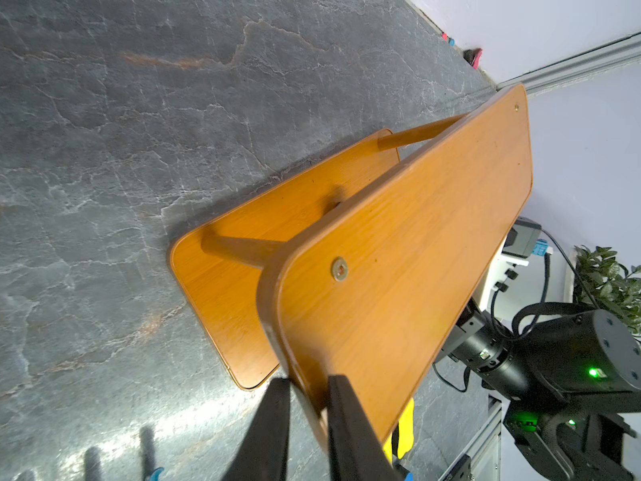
farther from viewpoint point column 492, row 139 vs point column 435, row 425 = point column 435, row 425
point column 450, row 381 or point column 563, row 59 in front = point column 450, row 381
point column 231, row 437 distance to camera = 0.223 m
point column 442, row 174 to point column 563, row 59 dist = 0.685 m
measured depth of point column 442, row 174 = 0.149 m
distance camera to point column 64, row 458 = 0.152 m
point-to-point distance point column 435, row 425–point column 231, row 437 = 0.390 m
Euclidean distance point column 492, row 139 to point column 64, row 458 = 0.333 m
